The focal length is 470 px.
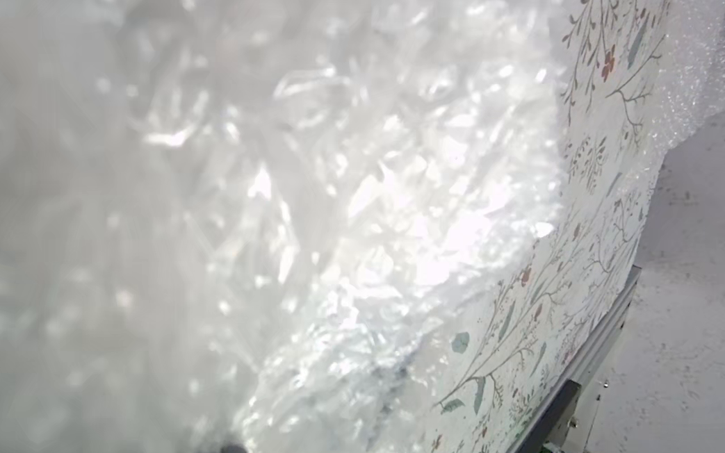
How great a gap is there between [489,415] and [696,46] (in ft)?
1.044

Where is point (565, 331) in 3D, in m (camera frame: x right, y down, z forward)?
(0.159, 0.080, 0.448)

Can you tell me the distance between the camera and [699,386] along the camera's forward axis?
692 millimetres

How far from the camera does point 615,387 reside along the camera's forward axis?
2.503 ft

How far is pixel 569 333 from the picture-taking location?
0.462 meters

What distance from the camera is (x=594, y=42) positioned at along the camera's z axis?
0.884ft

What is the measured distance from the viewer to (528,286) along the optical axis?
324 millimetres

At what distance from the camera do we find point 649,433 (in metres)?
0.766

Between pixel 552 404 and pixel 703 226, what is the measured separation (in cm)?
27.1

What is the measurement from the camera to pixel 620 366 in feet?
2.440

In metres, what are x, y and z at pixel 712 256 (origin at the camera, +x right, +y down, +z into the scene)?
(0.360, 0.027, 0.621)

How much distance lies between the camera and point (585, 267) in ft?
1.414

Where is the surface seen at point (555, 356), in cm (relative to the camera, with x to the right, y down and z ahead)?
(15.0, 10.0, 44.6)

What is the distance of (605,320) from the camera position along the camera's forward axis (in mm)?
587
